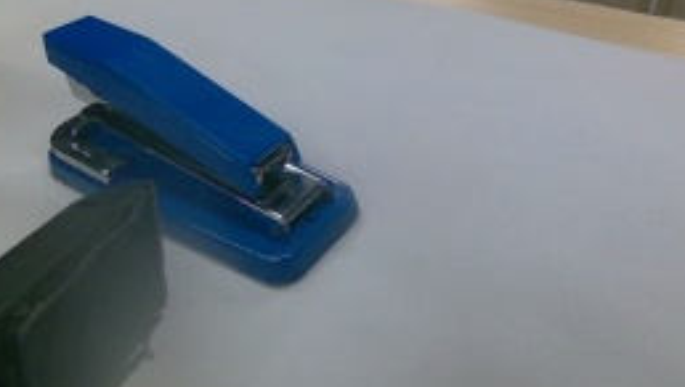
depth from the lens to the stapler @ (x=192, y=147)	203mm
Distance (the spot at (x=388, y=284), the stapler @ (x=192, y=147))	82mm
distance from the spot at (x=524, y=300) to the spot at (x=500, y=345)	20mm
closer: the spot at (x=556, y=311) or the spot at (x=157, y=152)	the spot at (x=556, y=311)
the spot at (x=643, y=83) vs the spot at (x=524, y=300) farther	the spot at (x=643, y=83)
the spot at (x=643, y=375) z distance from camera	163mm
